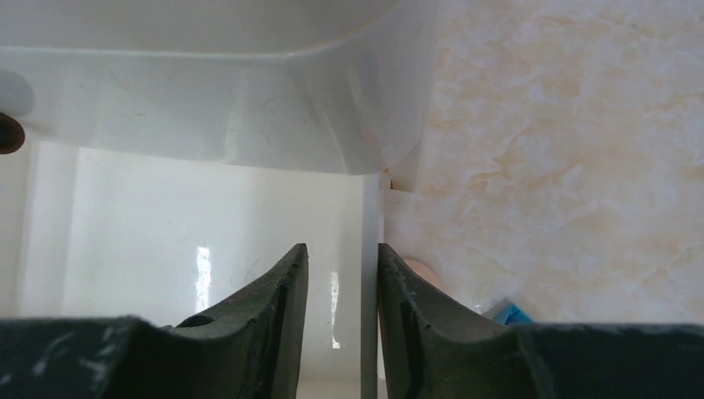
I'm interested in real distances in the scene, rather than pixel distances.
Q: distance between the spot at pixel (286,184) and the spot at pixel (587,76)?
roughly 23.7 cm
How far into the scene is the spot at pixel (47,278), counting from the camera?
roughly 22.3 cm
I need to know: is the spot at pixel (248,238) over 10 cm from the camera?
yes
